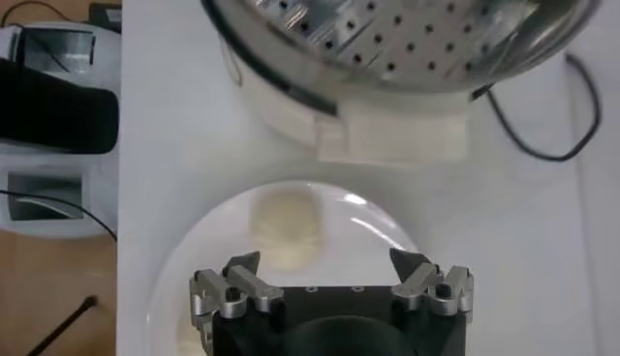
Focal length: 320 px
How much farther than the spot at <585, 256> is the spot at <97, 49> from the camera?
about 43.3 cm
Give me the range from the camera to the spot at <77, 135>.
about 75.2 cm
Let me check the distance from the spot at <44, 29> to the spot at <77, 135>.
about 33.8 cm
which of the spot at <44, 29> and the spot at <350, 25> does the camera see from farther away
the spot at <44, 29>
In this picture, how far from the camera is the spot at <110, 132>?
about 81.4 cm
From the camera, how far is the spot at <371, 271>?
about 37.4 cm
